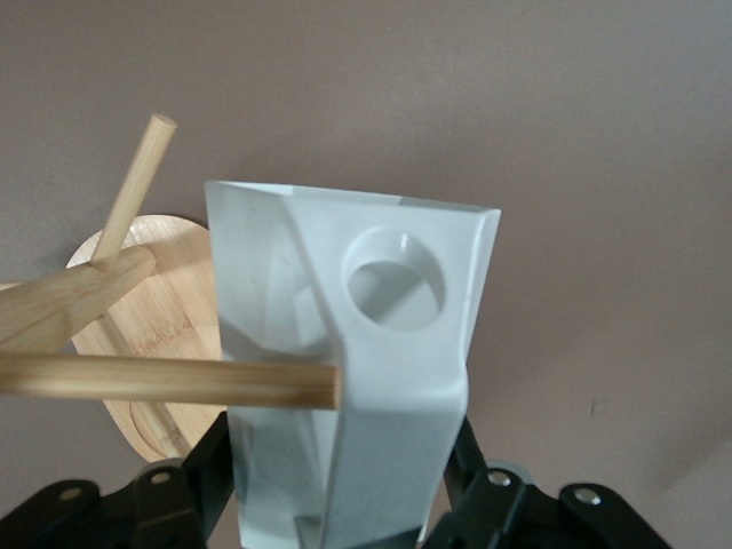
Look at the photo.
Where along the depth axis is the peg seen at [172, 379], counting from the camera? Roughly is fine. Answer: It's roughly 103 mm from the lens.
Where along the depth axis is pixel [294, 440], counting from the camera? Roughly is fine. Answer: It's roughly 118 mm from the lens.
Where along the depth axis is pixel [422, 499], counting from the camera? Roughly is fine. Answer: It's roughly 103 mm from the lens.
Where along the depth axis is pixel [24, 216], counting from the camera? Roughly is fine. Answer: It's roughly 311 mm from the lens.
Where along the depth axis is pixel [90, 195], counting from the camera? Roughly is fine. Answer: It's roughly 322 mm from the lens.
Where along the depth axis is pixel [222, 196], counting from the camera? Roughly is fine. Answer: It's roughly 114 mm from the lens.
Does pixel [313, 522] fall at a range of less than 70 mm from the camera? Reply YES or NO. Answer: NO
